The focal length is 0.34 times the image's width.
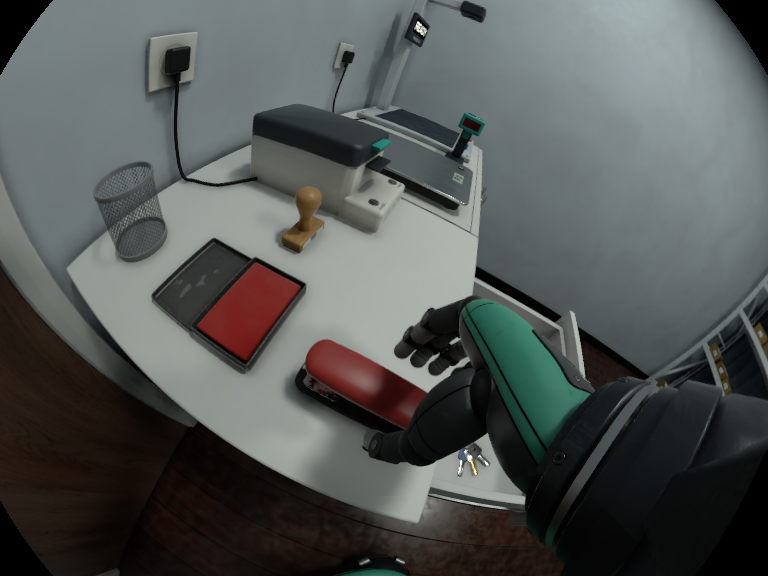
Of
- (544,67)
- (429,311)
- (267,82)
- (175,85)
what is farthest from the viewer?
(544,67)

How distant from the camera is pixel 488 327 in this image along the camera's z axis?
10.5cm

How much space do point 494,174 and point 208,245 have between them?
1.391 m

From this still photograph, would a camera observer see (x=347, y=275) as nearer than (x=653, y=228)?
Yes

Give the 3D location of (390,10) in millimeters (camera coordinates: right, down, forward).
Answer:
(23, -979, 562)

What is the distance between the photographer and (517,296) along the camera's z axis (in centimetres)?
170.9

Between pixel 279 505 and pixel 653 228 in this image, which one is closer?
pixel 279 505

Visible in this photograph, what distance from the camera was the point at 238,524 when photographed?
0.540 m

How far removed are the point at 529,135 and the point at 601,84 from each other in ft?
1.705

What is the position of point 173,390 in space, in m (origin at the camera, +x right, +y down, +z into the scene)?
(-0.186, 0.091, 0.169)

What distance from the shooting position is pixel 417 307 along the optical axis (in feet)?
1.045

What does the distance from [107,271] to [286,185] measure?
29.1cm

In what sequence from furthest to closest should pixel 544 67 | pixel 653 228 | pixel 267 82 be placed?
1. pixel 653 228
2. pixel 544 67
3. pixel 267 82

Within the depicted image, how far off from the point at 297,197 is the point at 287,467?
0.270m

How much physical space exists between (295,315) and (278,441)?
0.416ft

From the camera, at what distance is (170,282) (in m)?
0.226

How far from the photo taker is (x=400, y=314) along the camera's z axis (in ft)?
0.996

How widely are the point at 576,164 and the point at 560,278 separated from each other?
0.771 meters

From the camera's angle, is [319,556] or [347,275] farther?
[319,556]

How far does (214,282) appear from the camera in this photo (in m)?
0.247

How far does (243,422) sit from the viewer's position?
7.06 inches

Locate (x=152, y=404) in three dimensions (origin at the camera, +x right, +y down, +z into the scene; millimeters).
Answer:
(-600, 302, 450)

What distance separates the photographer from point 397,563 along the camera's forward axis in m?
0.495
